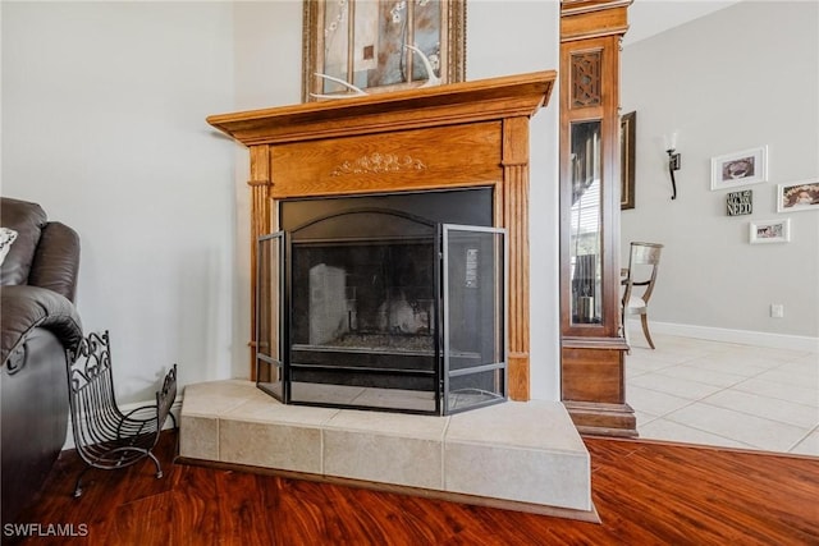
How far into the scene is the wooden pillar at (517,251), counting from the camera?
approximately 167.0 cm
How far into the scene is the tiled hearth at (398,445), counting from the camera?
approximately 142.0 cm
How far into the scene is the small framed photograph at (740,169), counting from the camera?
approximately 343.2 cm
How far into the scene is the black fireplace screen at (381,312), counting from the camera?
approximately 171.7 cm
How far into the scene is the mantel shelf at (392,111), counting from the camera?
approximately 172.7 cm
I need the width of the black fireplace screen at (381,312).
approximately 97.8 cm
